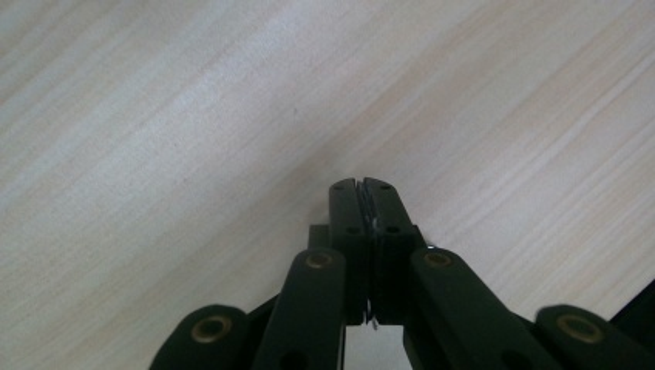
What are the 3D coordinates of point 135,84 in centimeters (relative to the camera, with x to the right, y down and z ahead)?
(-6.3, -3.3, 10.9)

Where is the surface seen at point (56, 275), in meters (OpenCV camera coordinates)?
(-0.092, 0.031, 0.113)

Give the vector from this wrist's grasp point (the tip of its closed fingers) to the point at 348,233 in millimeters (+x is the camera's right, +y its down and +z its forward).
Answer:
(-5, 4, -34)

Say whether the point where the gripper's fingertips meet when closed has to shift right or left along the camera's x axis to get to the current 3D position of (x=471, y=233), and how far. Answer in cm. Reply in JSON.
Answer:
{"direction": "right", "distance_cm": 4.9}

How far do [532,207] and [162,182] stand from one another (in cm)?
14.4

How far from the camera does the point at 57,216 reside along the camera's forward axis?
0.362 ft

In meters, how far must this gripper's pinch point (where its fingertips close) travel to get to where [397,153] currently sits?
0.029

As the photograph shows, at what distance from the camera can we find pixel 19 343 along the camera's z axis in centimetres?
11.4

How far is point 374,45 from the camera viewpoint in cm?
11.9

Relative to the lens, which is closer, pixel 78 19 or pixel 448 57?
pixel 78 19

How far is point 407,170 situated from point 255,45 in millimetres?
70

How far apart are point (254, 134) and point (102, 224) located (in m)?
0.059

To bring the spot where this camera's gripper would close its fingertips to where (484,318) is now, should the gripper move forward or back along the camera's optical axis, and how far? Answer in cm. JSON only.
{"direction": "back", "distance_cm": 5.8}

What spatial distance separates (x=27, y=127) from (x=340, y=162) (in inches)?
4.01

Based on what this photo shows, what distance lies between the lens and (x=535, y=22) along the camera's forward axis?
0.128 m

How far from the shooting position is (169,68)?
110mm

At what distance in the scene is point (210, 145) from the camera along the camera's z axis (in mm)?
115

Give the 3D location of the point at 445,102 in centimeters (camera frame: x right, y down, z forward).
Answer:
(4.5, -3.1, 12.6)

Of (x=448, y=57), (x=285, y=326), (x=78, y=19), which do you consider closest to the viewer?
(x=285, y=326)

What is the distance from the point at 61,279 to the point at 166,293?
34mm

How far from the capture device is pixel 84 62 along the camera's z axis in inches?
4.15

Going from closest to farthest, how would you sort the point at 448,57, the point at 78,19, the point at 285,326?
the point at 285,326 → the point at 78,19 → the point at 448,57

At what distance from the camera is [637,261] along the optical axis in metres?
0.150

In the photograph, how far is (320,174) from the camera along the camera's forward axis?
12.2cm

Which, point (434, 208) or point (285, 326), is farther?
point (434, 208)

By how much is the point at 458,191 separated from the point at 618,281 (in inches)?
3.60

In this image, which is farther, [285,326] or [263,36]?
[263,36]
